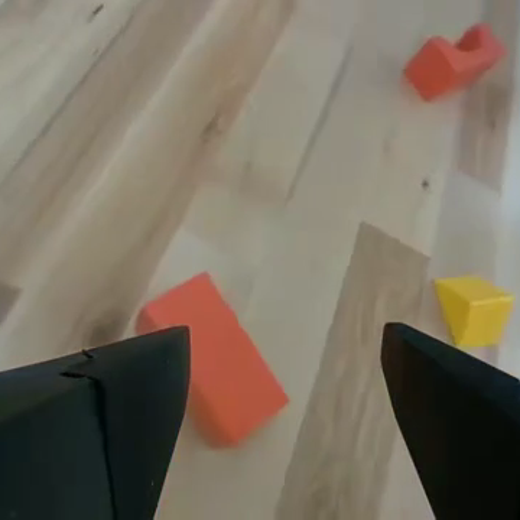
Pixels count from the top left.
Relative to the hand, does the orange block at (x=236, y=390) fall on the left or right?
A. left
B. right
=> A
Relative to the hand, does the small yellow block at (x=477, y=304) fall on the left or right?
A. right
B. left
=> A
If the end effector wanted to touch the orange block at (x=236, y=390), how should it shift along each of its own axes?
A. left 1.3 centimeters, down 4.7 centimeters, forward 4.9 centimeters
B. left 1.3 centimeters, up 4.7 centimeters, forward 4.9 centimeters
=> A
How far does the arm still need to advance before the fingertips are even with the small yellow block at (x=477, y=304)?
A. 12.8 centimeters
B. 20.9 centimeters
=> A
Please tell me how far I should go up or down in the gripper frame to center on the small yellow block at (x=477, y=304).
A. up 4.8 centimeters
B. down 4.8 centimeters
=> B
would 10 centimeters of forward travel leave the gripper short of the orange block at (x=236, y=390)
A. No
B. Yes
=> A
